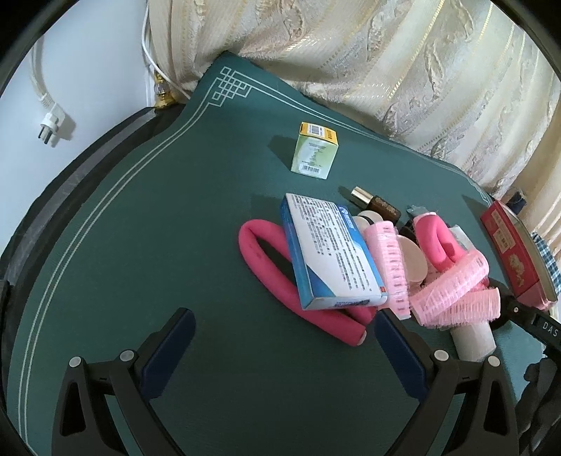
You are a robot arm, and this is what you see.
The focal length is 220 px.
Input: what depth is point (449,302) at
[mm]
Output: 113 mm.
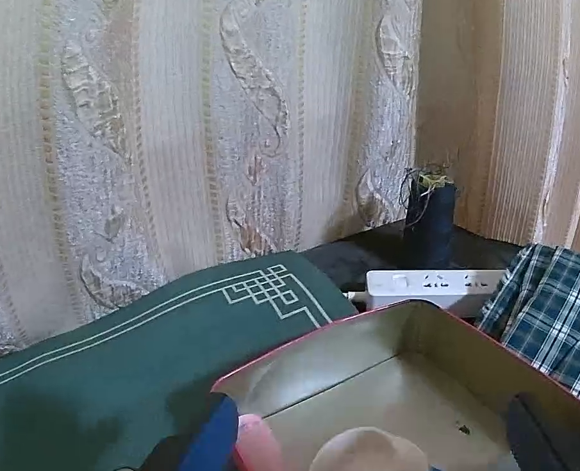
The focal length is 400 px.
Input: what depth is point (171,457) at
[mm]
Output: 79 mm.
